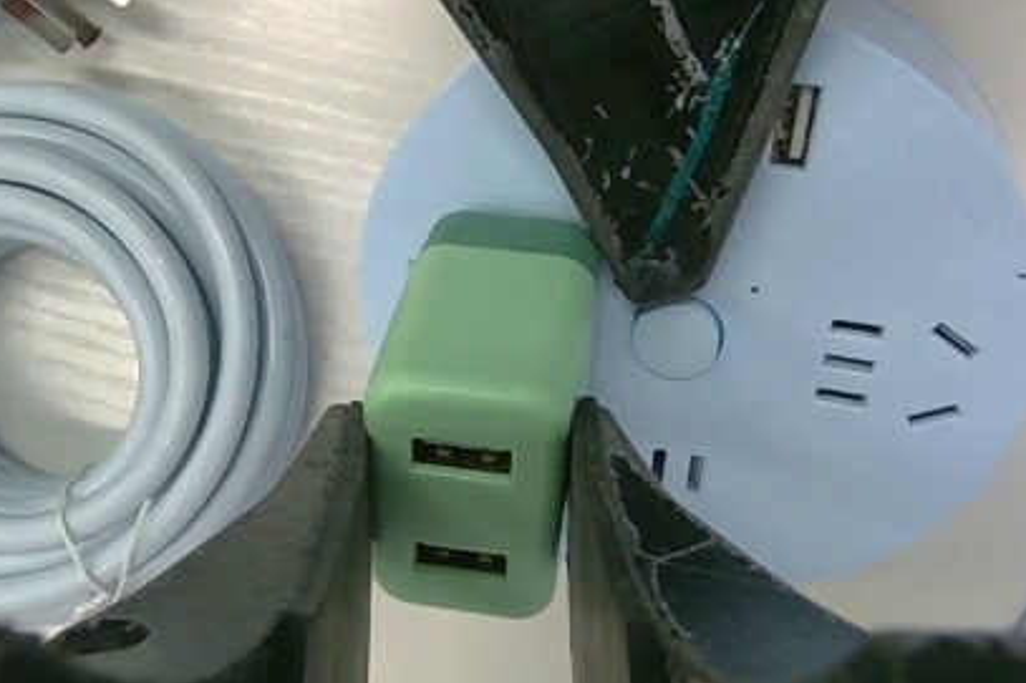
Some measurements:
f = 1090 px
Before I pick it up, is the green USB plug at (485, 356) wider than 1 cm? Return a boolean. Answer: True
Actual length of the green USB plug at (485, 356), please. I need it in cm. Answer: close to 5.6 cm
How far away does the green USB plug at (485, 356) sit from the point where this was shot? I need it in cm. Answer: Close to 13.5 cm.
